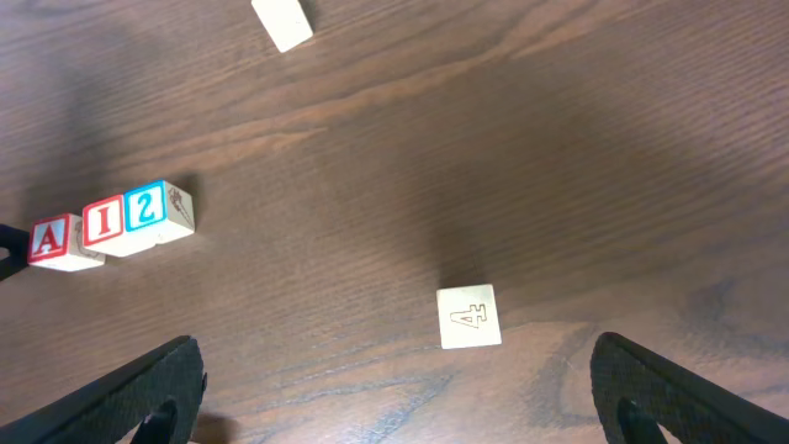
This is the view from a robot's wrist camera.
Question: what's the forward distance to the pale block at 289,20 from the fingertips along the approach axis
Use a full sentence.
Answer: The remaining forward travel before the fingers are even with the pale block at 289,20 is 257 mm.

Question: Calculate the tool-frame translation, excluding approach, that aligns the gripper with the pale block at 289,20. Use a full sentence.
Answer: The sideways and vertical offset from the gripper's axis to the pale block at 289,20 is 77 mm left and 84 mm up.

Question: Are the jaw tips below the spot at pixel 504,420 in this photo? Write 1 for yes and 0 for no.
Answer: 0.

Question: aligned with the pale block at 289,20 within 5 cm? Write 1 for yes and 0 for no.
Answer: 0

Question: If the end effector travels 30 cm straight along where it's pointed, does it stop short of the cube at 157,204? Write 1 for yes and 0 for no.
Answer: 0

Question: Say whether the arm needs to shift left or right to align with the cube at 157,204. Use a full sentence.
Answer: The lateral correction needed for the cube at 157,204 is to the left.

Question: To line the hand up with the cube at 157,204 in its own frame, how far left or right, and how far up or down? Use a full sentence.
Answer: The in-plane displacement from the gripper axis to the cube at 157,204 amounts to 151 mm left and 26 mm down.

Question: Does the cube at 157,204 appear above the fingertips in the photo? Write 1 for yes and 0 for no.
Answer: 1.

